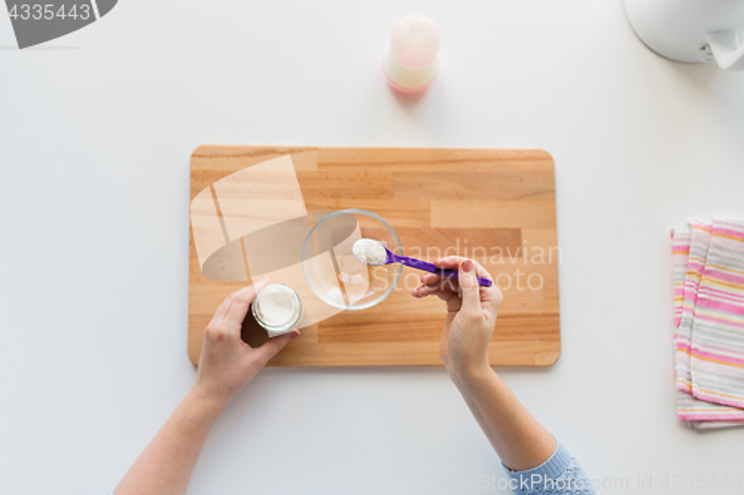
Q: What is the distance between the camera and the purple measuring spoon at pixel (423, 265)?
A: 52.8 centimeters
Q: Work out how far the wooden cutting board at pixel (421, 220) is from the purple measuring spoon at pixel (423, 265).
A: 7.1 centimeters
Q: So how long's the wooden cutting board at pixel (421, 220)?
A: 37.8 centimeters
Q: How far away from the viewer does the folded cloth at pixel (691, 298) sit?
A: 59.0 centimeters
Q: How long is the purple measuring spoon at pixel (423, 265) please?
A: 13.2 centimeters
